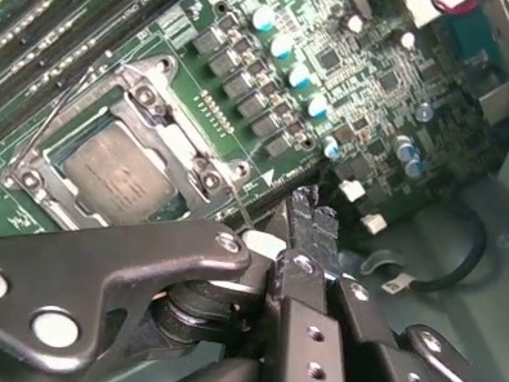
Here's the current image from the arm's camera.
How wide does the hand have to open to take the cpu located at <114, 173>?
4.4 cm
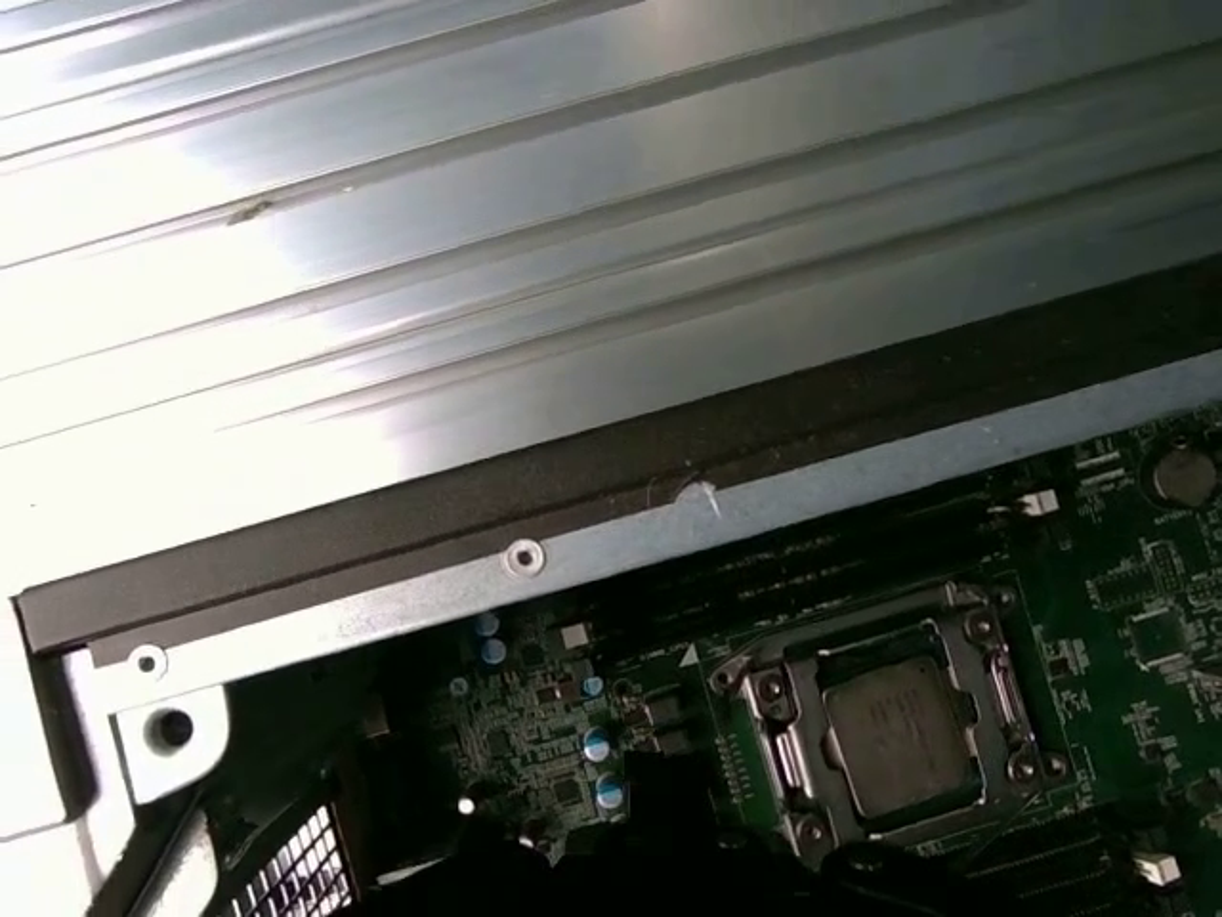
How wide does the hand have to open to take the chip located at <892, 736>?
4.0 cm
